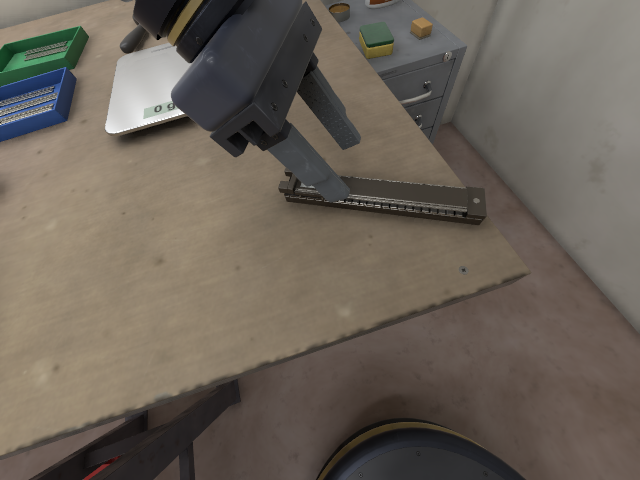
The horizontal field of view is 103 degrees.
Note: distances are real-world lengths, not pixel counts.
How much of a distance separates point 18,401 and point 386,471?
0.62 meters

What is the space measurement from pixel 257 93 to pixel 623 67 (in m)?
1.05

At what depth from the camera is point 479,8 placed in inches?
36.23

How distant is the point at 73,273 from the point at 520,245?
50.02 inches

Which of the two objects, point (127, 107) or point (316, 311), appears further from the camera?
point (127, 107)

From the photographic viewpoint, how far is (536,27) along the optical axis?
82.5 centimetres

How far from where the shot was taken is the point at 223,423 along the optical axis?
2.701ft

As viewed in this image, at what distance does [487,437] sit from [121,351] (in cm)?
96.3

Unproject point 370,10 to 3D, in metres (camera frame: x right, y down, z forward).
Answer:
(0.145, -0.660, 0.730)

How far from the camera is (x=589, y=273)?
2.972ft

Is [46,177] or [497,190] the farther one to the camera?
[497,190]

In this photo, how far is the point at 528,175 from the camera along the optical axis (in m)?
1.02

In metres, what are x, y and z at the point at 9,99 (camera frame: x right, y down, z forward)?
(-0.534, -0.242, 0.437)

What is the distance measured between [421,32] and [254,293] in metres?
0.74

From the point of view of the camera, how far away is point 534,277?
0.93 meters

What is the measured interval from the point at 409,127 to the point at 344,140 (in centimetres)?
11.5

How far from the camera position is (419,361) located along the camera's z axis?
0.84m

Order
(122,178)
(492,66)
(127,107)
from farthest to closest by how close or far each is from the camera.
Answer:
1. (492,66)
2. (127,107)
3. (122,178)

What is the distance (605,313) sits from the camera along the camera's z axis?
852 mm

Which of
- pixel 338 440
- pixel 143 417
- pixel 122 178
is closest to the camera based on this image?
pixel 122 178

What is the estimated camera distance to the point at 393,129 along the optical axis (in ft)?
1.01

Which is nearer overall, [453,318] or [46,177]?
[46,177]

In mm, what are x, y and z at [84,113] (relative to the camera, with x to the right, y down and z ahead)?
(-371, -199, 399)
